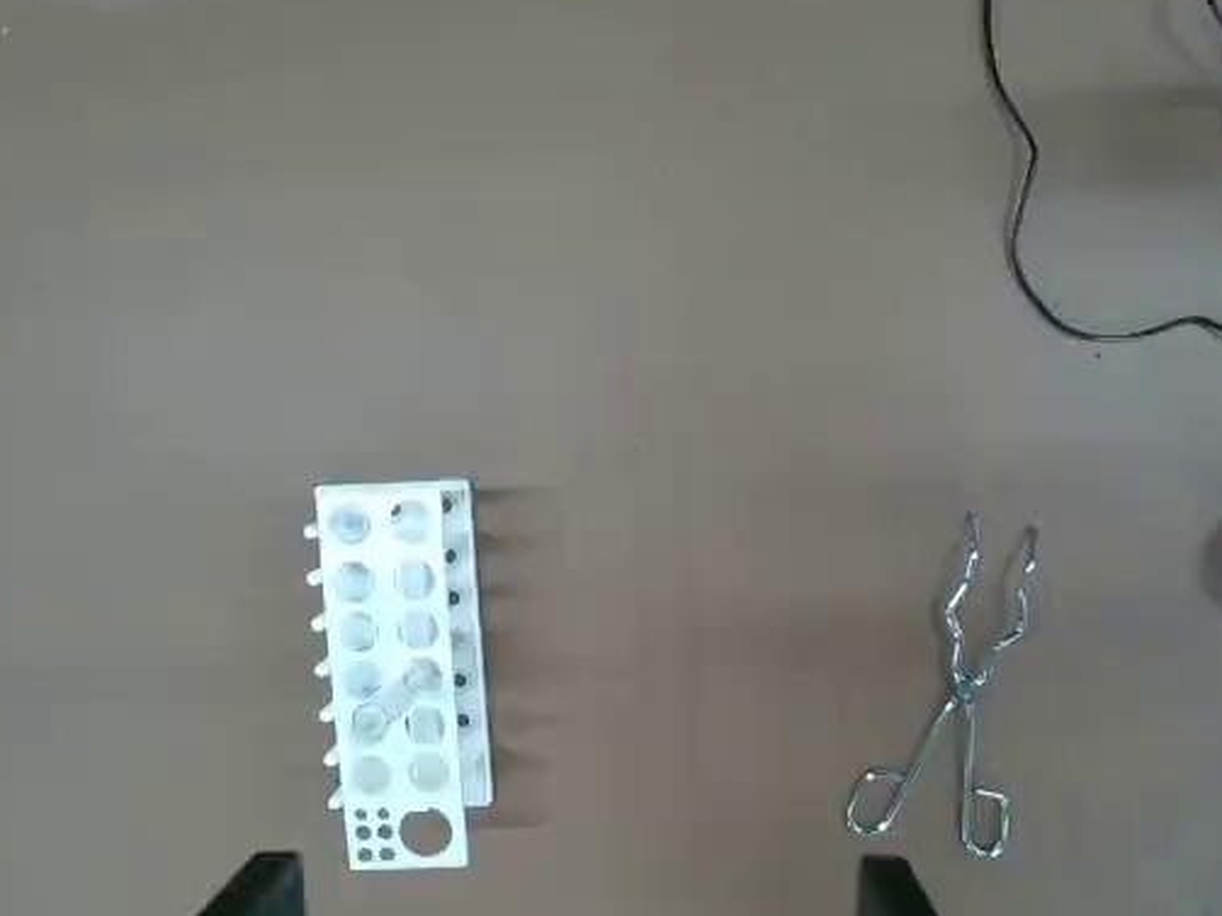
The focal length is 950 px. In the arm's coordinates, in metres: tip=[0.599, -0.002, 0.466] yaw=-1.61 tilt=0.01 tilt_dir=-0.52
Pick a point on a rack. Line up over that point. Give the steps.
Rack: at (404, 671)
Spot straight below the gripper: (634, 556)
Gap right in the image ~ -0.130 m
Gap up in the image ~ -0.054 m
Image right, in the arm's axes = (cos(yaw), sin(yaw)) = (cos(-1.61), sin(-1.61)) = (-0.039, -0.999)
Image up, in the arm's axes = (-sin(yaw), cos(yaw)) = (0.999, -0.039)
Move = gap right * image right + gap up * image up = -0.130 * (-0.039, -0.999) + (-0.054) * (0.999, -0.039) = (-0.049, 0.132) m
Target = tip + move = (0.599, -0.002) + (-0.049, 0.132) = (0.550, 0.130) m
Distance to move = sqrt((-0.049)**2 + 0.132**2) = 0.141 m
Lined up already (within 0.02 m)? 0.141 >= 0.02, so no
